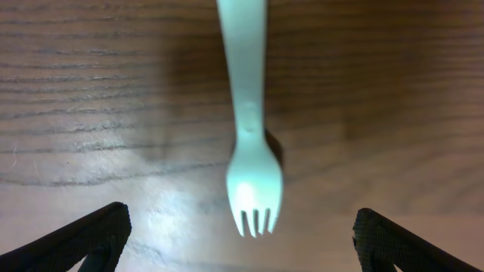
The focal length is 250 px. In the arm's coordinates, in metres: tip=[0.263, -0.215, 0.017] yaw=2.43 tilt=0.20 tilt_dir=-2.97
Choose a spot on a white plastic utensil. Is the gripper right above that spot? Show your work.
White plastic utensil: pixel (254, 172)
Spot straight below the gripper: (232, 192)
Gap right in the image ~ 0.009 m
Gap up in the image ~ 0.011 m
Image right, in the arm's axes = (cos(yaw), sin(yaw)) = (cos(2.43), sin(2.43)) = (-0.757, 0.653)
Image up, in the arm's axes = (-sin(yaw), cos(yaw)) = (-0.653, -0.757)
Move = gap right * image right + gap up * image up = 0.009 * (-0.757, 0.653) + 0.011 * (-0.653, -0.757) = (-0.014, -0.002) m
Target = tip + move = (0.263, -0.215) + (-0.014, -0.002) = (0.249, -0.217) m
Length of the move = sqrt((-0.014)**2 + (-0.002)**2) = 0.014 m
Lined up (within 0.02 m)? 0.014 < 0.02, so yes
